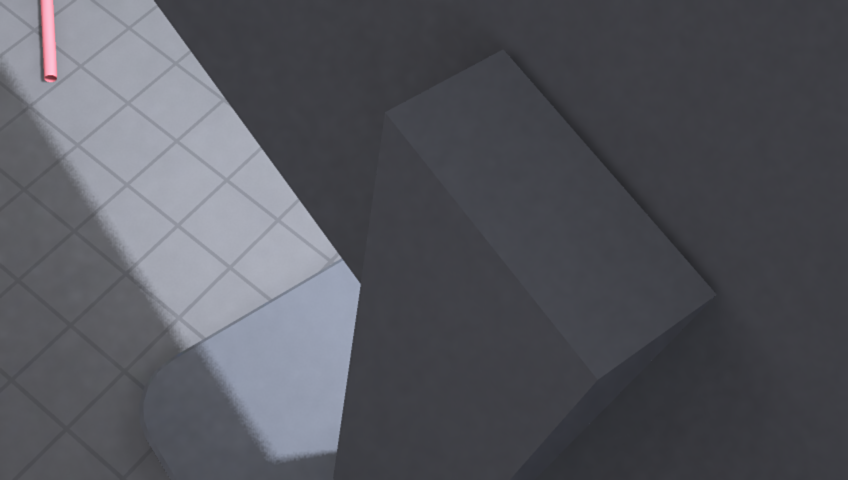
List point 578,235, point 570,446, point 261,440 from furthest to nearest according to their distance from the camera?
1. point 261,440
2. point 570,446
3. point 578,235

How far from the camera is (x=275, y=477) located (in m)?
0.40

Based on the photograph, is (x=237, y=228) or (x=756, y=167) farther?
(x=237, y=228)

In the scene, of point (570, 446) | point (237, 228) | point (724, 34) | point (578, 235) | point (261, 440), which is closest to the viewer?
point (724, 34)

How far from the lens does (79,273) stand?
1.430 feet

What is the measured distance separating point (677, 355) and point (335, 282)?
278 millimetres

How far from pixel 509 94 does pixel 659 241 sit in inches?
1.38

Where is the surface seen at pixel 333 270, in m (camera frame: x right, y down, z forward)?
(-0.041, 0.014, 0.440)

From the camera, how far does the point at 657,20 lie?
13.2 centimetres

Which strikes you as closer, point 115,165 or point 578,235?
point 578,235

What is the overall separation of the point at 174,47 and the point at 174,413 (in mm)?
197

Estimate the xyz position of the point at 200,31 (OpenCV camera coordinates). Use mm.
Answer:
(-76, -71, 328)

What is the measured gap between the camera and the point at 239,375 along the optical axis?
413mm

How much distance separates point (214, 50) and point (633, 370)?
208 mm

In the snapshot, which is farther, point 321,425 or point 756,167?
point 321,425

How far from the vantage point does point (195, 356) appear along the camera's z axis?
41.5cm

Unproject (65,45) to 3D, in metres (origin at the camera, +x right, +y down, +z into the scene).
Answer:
(-0.182, -0.099, 0.489)

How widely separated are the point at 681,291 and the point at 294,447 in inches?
11.04

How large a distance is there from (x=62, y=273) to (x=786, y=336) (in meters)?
0.36

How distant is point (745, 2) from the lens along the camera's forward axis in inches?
4.62

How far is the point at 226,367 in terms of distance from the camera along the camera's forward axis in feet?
1.36

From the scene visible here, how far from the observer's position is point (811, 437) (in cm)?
15.1

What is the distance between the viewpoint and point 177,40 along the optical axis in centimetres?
49.8
